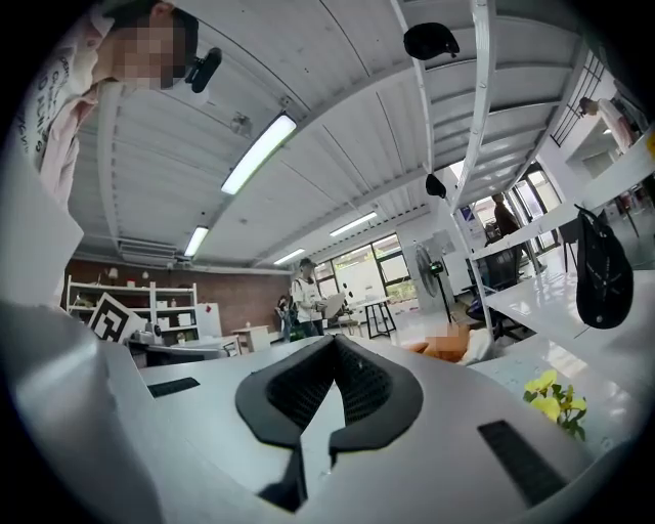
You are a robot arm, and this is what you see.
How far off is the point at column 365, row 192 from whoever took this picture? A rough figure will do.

303cm

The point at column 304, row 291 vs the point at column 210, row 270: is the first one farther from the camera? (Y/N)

N

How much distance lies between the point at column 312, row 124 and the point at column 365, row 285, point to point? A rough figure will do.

412cm

